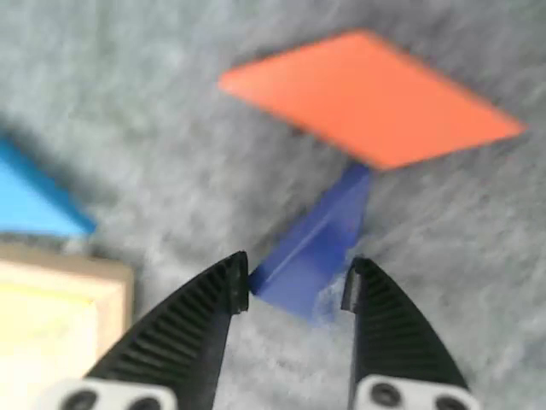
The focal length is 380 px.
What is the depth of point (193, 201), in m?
0.12
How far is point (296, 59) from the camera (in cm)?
8.8
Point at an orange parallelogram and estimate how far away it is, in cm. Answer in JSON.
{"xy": [351, 89], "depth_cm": 9.1}
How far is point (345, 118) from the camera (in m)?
0.10
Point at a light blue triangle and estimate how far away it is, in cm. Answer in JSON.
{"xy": [35, 207], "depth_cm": 10.6}
